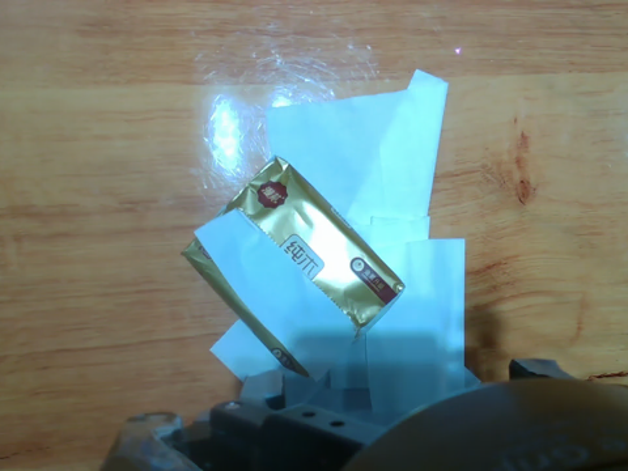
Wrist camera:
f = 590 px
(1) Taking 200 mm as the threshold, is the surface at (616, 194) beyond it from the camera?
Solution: yep
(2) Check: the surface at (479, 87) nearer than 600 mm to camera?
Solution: yep
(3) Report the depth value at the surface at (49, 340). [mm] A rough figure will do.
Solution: roughly 421 mm
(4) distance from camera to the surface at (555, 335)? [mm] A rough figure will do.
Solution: roughly 433 mm
